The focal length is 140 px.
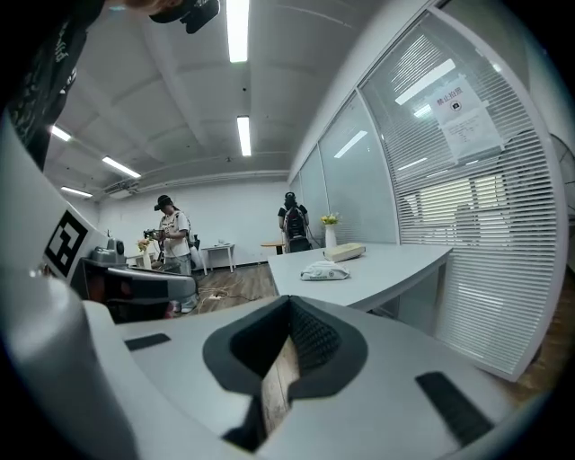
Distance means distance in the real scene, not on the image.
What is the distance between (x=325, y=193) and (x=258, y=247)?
2.862 meters

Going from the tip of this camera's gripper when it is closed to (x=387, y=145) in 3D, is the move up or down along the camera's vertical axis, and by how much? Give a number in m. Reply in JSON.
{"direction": "up", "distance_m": 0.764}

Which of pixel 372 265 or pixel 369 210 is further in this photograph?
pixel 369 210

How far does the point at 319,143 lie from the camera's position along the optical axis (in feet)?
6.679

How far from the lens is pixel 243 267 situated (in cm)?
401.0

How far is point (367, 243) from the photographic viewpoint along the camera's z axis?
1.291m

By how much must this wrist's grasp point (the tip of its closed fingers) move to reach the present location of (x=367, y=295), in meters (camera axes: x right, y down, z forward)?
(0.231, 0.137, 0.238)

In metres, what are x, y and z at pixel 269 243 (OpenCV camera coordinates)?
(-0.412, 0.280, 2.716)

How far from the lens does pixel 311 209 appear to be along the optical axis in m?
2.774

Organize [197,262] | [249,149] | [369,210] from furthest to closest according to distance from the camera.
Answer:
[249,149] > [197,262] > [369,210]

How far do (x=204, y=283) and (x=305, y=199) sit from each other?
3.020 metres

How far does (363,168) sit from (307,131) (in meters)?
1.828

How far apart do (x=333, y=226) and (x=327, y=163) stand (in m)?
1.257

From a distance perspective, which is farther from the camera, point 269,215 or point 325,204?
point 269,215

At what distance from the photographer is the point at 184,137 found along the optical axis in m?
2.795

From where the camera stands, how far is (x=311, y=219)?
9.299 ft

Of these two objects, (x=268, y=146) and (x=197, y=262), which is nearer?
(x=197, y=262)

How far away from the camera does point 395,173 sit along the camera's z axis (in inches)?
34.80

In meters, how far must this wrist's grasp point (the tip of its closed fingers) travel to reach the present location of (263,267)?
3.917

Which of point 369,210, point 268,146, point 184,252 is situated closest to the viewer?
point 369,210

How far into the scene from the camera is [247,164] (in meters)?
4.012

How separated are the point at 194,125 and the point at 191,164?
1447 mm

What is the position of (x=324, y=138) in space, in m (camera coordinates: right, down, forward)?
(0.535, -1.421, 1.844)

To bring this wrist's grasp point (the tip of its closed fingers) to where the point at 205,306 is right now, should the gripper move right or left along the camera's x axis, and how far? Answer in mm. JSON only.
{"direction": "left", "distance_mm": 1265}

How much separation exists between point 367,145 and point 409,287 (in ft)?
4.329

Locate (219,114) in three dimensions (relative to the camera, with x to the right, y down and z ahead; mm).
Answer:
(-1682, -2756, 2431)

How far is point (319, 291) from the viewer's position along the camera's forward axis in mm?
427
